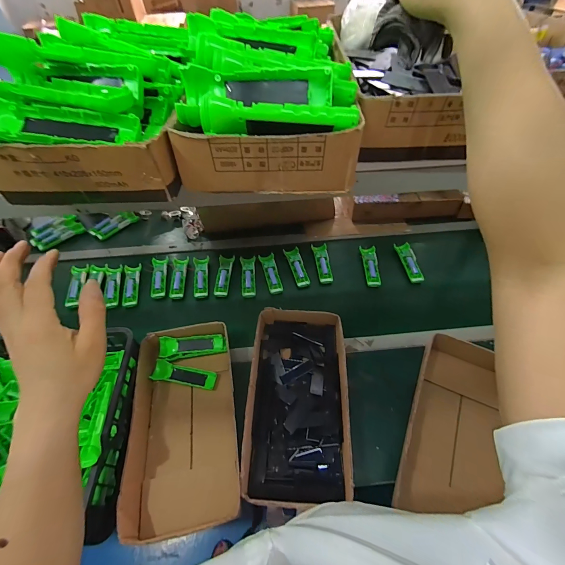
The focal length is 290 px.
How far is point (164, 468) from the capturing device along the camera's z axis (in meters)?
0.654

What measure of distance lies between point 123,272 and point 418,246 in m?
1.016

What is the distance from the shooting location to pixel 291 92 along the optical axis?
0.338 meters

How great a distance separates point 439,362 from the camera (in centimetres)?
76.0

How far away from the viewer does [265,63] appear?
33.0cm

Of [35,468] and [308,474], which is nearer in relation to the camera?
[35,468]

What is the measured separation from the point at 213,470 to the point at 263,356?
27.8 centimetres

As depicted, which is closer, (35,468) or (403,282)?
(35,468)

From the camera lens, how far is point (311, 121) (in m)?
0.304

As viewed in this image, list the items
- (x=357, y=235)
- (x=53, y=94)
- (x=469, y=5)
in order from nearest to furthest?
(x=469, y=5), (x=53, y=94), (x=357, y=235)

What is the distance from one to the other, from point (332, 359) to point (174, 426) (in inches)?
16.63

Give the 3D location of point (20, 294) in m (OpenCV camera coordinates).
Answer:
(-0.218, 0.010, 0.245)

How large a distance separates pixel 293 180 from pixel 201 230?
83.8 cm

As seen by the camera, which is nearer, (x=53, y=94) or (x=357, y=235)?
(x=53, y=94)

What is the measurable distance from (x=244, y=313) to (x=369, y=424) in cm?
45.9

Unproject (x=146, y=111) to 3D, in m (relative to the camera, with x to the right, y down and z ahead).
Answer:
(-0.172, -0.216, 0.371)

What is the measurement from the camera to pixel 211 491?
633 millimetres

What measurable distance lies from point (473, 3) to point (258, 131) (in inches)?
8.26

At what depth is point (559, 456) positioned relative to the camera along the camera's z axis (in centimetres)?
16.3

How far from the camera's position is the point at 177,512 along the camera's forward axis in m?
0.611

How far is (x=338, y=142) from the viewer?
0.313m

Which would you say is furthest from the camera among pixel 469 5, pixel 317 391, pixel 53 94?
pixel 317 391

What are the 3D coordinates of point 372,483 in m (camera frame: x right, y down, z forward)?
(0.193, 0.429, 0.626)
